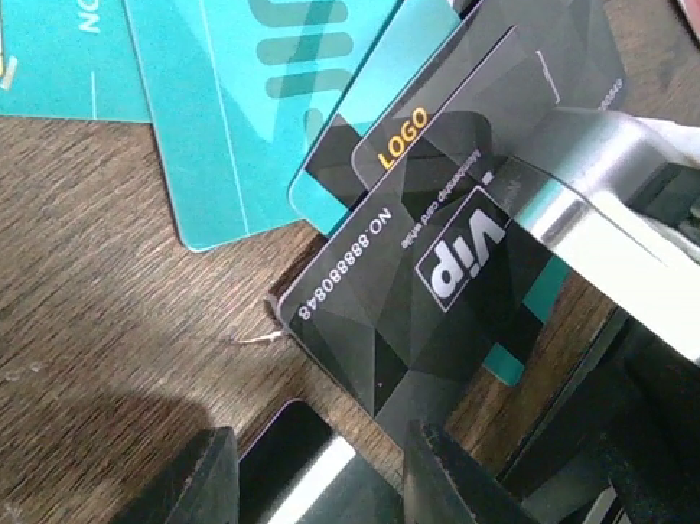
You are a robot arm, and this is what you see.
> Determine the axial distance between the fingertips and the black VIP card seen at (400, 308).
3.0 centimetres
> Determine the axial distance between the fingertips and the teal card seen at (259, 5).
2.9 centimetres
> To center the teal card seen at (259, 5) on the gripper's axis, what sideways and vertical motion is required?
1.0 centimetres to the left, 7.0 centimetres up
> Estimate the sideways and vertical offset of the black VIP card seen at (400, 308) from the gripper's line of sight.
1.6 centimetres to the right, 1.2 centimetres up
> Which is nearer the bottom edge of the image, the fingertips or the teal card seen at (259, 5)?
the fingertips
